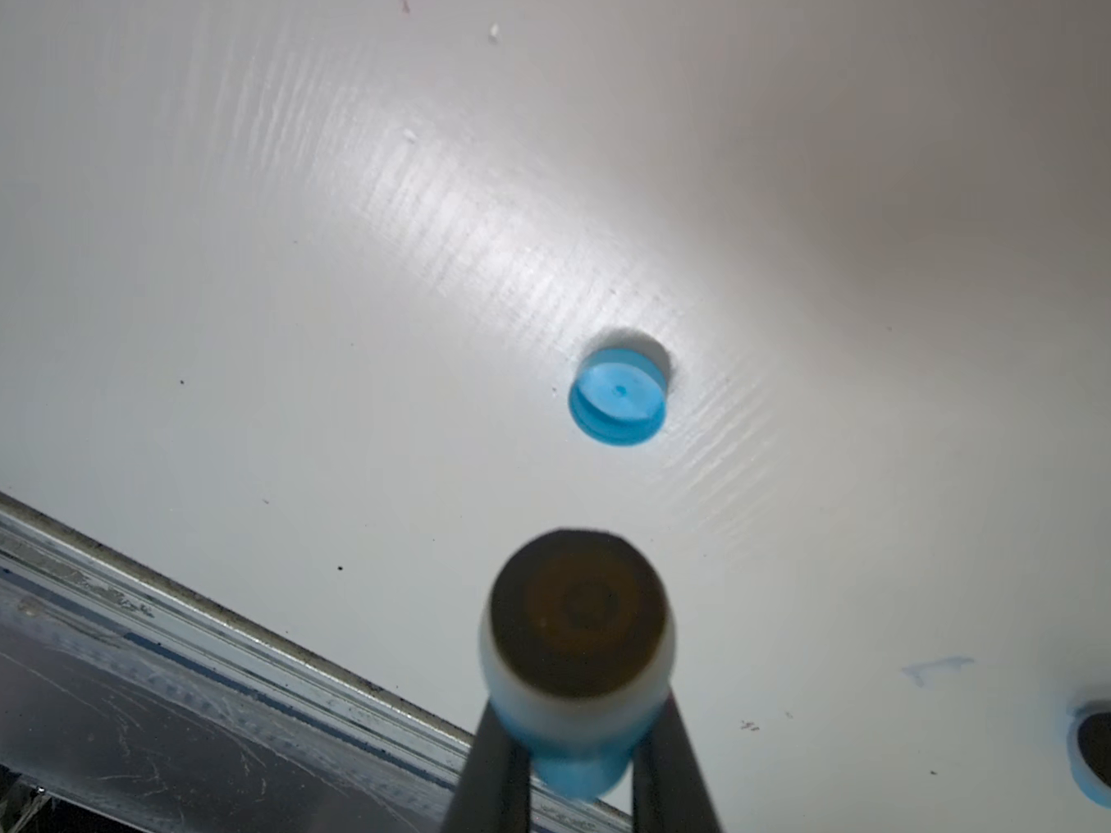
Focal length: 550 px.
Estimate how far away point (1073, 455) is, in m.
0.139
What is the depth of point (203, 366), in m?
0.168
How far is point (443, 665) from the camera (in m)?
0.257
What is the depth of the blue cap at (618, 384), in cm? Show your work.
Real size ≈ 2.6 cm
Edges: (615, 445), (620, 348)
Size in the image = √((620 − 615)² + (445 − 348)²) = 97 px
Depth = focal length × real size / size in the image = 550 × 2.6 / 97 = 14.7 cm
